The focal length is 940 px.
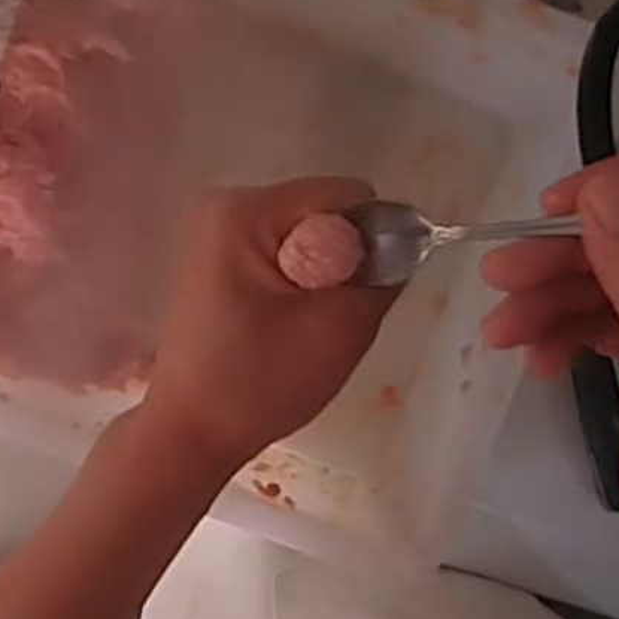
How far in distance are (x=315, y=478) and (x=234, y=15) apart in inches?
10.28

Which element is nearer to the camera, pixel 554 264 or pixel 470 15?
pixel 554 264

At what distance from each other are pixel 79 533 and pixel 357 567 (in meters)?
0.162

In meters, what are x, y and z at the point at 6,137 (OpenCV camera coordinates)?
(-0.155, -0.087, 0.481)

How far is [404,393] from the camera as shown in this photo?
572 mm

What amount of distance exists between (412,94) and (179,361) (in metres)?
0.287

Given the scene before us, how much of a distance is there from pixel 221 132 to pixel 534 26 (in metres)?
0.182

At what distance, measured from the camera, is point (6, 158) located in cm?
46.7

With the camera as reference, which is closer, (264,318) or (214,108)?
(264,318)

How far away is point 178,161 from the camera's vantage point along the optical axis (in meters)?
0.543

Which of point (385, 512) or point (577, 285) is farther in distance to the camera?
point (385, 512)

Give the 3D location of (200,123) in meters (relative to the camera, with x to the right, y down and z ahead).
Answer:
(-0.063, -0.106, 0.543)

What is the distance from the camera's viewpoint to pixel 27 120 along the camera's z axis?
485 mm

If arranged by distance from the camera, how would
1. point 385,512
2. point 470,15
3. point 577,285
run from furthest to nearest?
1. point 385,512
2. point 470,15
3. point 577,285

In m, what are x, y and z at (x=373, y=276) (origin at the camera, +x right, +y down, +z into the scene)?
(0.022, -0.011, 0.332)

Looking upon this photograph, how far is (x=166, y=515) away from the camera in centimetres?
34.6

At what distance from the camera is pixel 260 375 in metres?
0.329

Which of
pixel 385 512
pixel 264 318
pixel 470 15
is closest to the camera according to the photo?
pixel 264 318

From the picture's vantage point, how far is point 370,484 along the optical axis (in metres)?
0.559

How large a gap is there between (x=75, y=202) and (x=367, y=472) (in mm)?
233

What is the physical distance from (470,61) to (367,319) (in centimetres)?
22.7

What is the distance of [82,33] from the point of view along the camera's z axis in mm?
485

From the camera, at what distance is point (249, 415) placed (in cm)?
33.5
